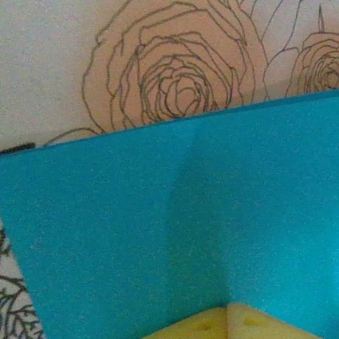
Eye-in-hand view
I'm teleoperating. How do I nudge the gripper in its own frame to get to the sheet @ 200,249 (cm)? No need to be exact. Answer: left by 1 cm, up by 3 cm, back by 0 cm
